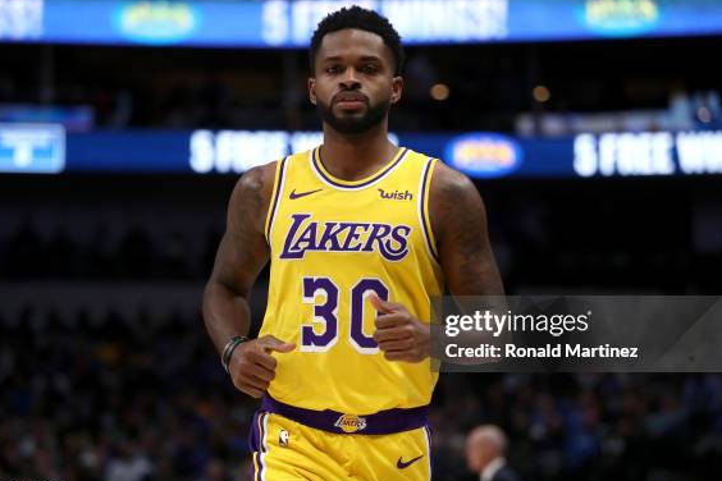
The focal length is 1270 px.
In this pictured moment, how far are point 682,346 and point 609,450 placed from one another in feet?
26.6

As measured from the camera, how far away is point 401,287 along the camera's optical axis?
13.1 ft

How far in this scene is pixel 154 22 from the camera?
1646 centimetres

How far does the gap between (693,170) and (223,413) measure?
6.13m

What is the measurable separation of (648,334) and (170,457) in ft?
31.0

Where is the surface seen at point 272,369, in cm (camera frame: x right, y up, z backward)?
(-27, -39, -388)

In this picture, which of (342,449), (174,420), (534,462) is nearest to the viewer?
(342,449)

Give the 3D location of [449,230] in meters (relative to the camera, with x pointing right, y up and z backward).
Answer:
(0.28, 0.03, -4.05)

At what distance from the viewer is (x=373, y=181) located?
4.11 meters

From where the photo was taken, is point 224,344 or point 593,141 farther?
point 593,141

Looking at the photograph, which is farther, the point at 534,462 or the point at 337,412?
the point at 534,462

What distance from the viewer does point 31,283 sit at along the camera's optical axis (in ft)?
61.4

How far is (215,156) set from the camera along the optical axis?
15.5 metres

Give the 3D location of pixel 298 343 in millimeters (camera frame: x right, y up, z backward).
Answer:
(-195, -324, -3985)

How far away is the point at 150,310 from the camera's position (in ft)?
61.4

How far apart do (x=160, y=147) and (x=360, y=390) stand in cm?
1210

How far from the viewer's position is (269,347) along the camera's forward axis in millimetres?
3859

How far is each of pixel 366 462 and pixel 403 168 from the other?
960mm

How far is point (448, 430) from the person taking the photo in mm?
12656

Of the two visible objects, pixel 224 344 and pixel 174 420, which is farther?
pixel 174 420

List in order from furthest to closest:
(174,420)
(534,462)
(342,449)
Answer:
(174,420) > (534,462) > (342,449)

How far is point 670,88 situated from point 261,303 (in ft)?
24.6

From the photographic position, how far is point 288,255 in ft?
13.2
